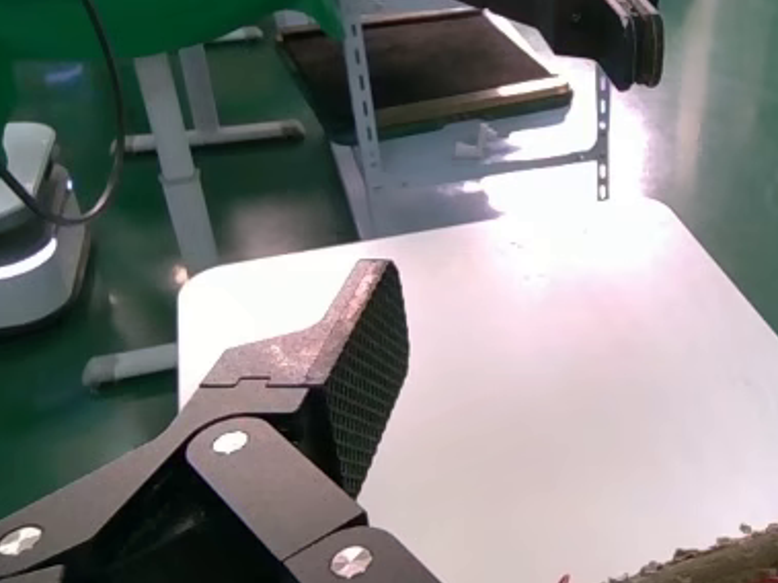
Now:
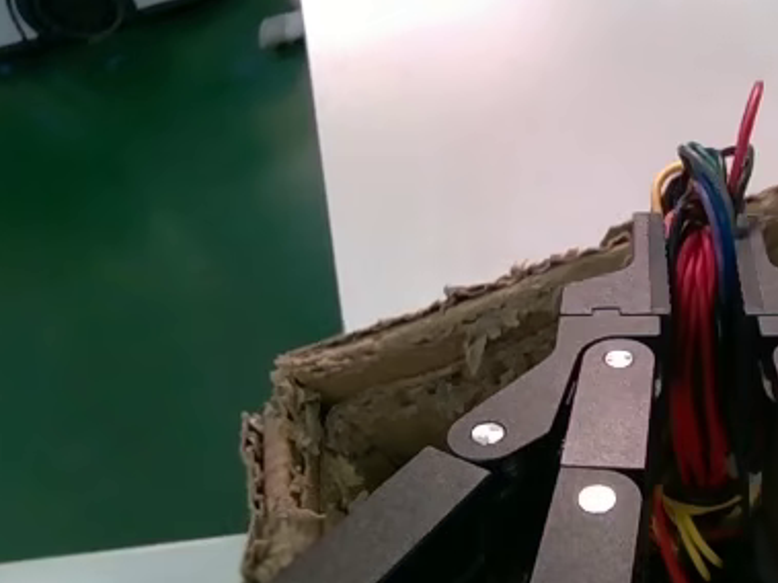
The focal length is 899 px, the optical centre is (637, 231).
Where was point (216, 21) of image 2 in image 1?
[38, 353]
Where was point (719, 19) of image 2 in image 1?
[531, 428]
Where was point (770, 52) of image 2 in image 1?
[569, 458]
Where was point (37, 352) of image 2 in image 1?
out of view
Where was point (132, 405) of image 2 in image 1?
out of view
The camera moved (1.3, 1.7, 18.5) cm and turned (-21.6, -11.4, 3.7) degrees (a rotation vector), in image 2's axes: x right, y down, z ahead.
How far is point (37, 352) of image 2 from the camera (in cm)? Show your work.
Match in image 1: out of view, so can't triangulate
Depth by eye: about 144.0 cm
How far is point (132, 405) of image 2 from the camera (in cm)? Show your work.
Match in image 1: out of view, so can't triangulate
Depth by eye: about 134.3 cm
